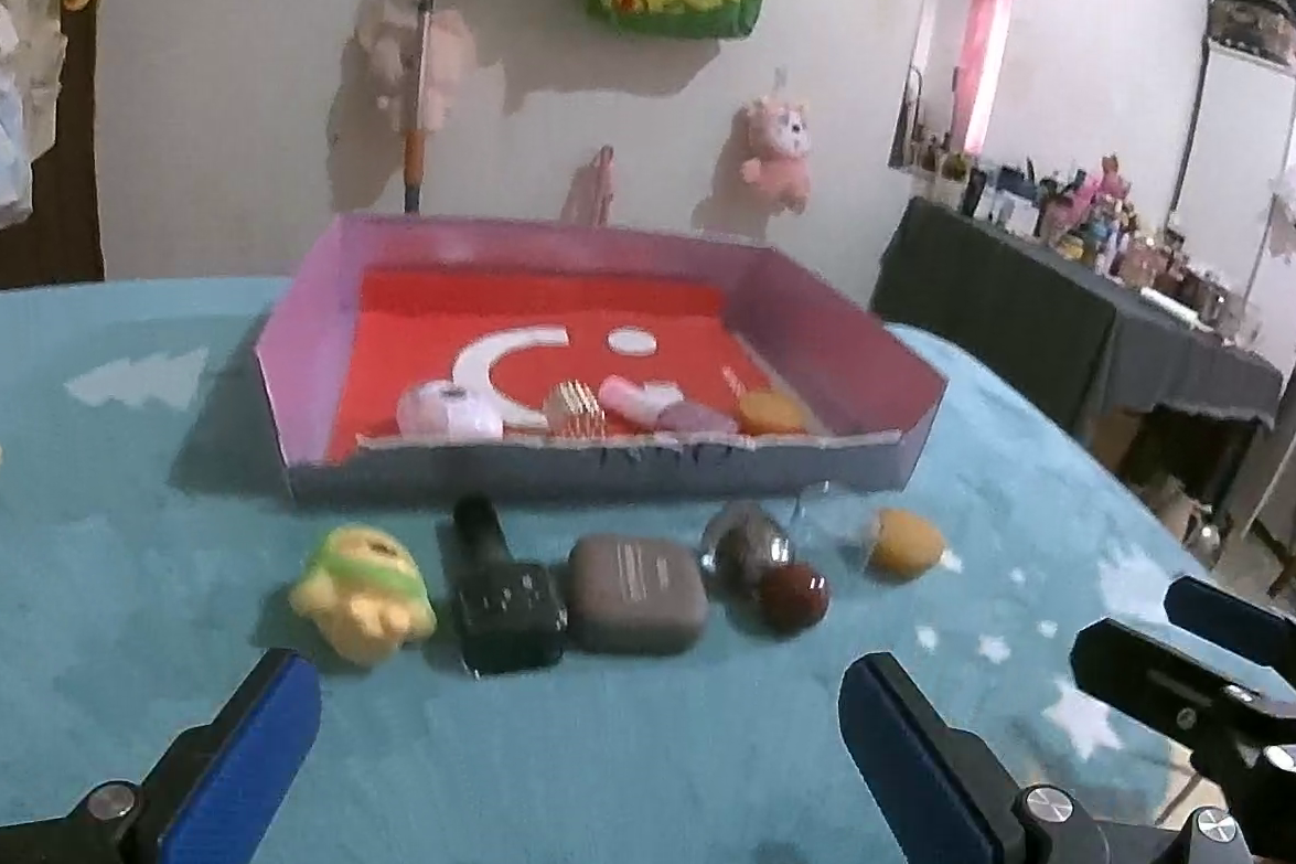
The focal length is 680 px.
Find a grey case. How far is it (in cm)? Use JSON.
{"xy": [638, 594], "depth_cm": 22.9}
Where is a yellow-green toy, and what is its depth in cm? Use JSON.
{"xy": [362, 599], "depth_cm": 19.5}
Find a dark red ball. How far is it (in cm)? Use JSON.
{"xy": [794, 599], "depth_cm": 23.6}
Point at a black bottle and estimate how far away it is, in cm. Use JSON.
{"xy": [502, 605], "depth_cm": 21.5}
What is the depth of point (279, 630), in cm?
21.3
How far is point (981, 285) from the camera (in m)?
1.217
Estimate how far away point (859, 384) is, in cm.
38.1
